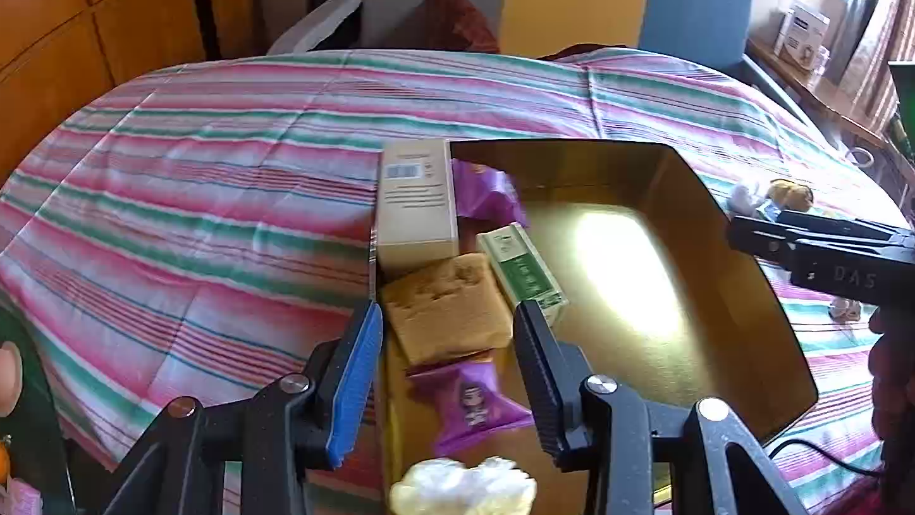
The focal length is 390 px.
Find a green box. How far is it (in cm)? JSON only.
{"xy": [522, 271], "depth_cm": 23.9}
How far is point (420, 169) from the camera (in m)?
0.273
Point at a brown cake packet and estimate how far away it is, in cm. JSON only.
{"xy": [449, 309], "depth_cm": 21.8}
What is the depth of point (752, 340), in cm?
21.5
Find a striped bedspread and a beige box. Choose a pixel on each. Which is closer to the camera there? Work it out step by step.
Striped bedspread: pixel (203, 176), depth ≈ 34.9 cm
Beige box: pixel (418, 201), depth ≈ 25.3 cm
Comparison: 25.3 < 34.9
Closer to the camera: beige box
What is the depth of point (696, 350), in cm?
23.3
